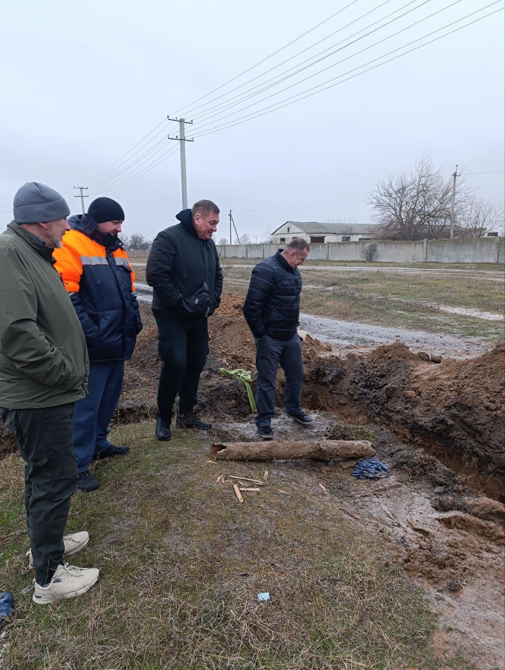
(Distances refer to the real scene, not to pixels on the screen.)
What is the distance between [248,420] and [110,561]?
8.79ft

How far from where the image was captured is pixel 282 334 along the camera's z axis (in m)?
4.61

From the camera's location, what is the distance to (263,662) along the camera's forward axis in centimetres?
204

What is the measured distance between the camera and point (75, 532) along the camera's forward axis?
2.92 m

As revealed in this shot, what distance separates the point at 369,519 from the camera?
3.13 m

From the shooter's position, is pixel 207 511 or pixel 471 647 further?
pixel 207 511

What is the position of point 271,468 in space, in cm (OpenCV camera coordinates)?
(16, 114, 375)

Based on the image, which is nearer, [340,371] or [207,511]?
[207,511]

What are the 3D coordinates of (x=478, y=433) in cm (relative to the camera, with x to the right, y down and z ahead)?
(220, 96, 430)

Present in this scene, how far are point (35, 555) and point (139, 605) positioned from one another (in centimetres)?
62

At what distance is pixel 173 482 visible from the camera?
338 centimetres

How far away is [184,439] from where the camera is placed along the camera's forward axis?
428cm

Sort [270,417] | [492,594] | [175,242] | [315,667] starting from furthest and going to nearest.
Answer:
[270,417] > [175,242] > [492,594] > [315,667]

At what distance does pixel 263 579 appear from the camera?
2439 millimetres

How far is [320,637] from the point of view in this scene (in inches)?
84.7

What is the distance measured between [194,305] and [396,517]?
7.68 ft

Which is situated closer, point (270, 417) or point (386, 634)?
point (386, 634)

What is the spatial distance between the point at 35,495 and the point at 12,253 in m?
1.24

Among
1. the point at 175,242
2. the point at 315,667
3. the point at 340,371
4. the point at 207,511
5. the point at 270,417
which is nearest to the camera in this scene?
the point at 315,667

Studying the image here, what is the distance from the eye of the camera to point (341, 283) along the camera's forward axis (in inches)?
742

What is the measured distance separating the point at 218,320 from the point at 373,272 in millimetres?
17142

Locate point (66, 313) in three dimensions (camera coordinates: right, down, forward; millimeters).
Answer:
(-990, -113, 2350)

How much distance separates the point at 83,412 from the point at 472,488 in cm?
346
